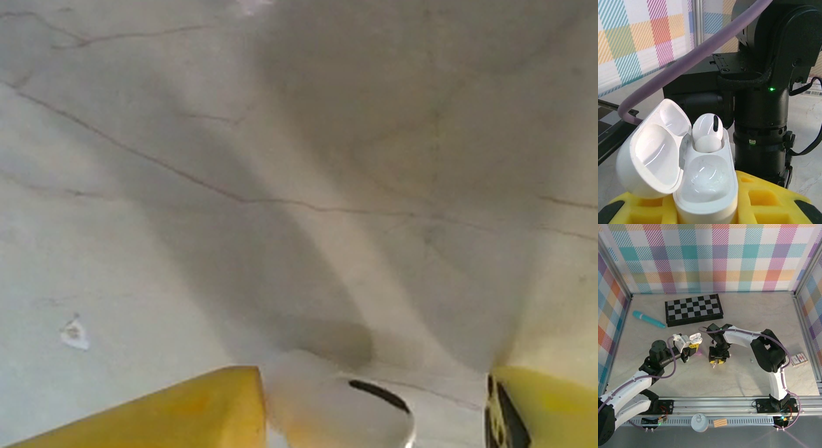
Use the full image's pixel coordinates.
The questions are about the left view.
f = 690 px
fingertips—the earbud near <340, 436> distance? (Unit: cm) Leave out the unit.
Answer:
0.6
